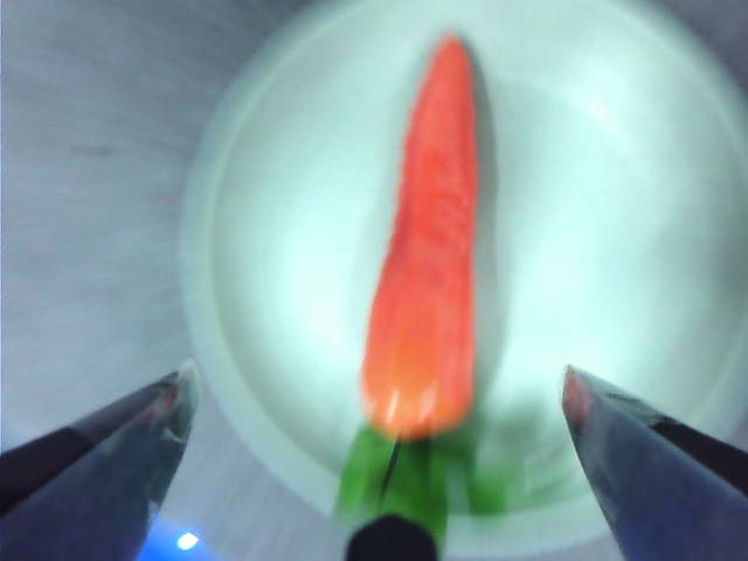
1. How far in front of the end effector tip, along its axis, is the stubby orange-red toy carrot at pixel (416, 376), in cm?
3.6
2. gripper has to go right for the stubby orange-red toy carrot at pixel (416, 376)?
yes
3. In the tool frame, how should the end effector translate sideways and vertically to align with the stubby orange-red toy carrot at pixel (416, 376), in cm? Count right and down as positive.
1.1, 2.1
